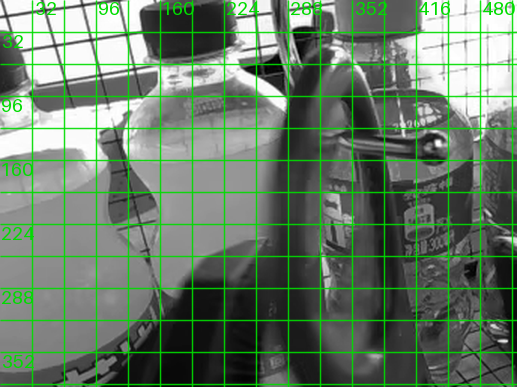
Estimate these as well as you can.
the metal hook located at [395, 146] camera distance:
8.9 centimetres.
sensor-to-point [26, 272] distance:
18.1 centimetres.
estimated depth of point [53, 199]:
17.8 centimetres.
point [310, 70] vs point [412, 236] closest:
Point [310, 70].
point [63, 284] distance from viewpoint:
18.4 centimetres.
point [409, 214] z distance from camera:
21.1 centimetres.
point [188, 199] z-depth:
19.7 centimetres.
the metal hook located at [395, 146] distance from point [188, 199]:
11.6 centimetres.
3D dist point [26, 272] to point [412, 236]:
12.9 centimetres.
